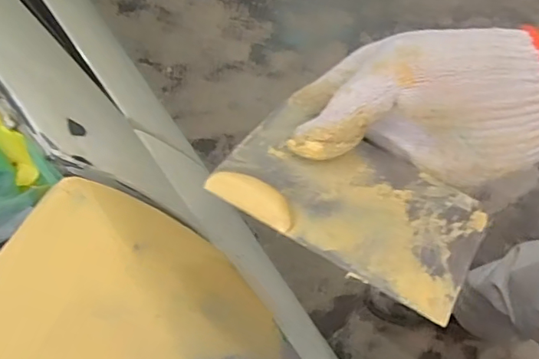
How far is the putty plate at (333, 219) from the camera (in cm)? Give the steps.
Edges: (242, 140), (468, 269)
Actual size ≈ 14.1 cm
Size in the image = √((468 - 242)² + (269 - 140)²) = 260 px
Focal length ≈ 520 px
Distance from the camera = focal length × actual size / size in the image = 520 × 14.1 / 260 = 28.2 cm
